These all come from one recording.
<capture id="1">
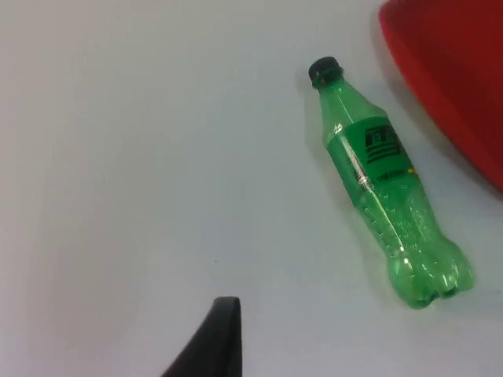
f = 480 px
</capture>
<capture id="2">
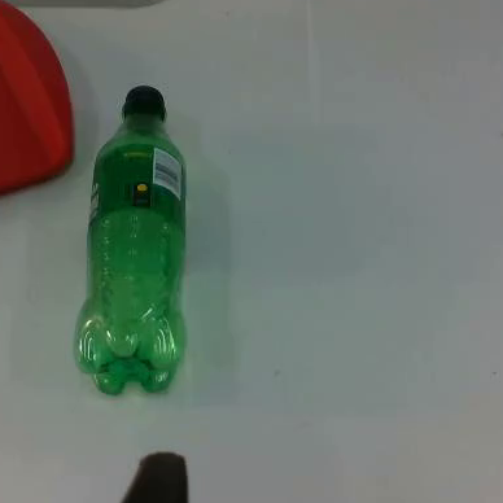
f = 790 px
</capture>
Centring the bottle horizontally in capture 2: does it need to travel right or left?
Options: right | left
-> right
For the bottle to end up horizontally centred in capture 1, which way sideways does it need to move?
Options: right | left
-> left
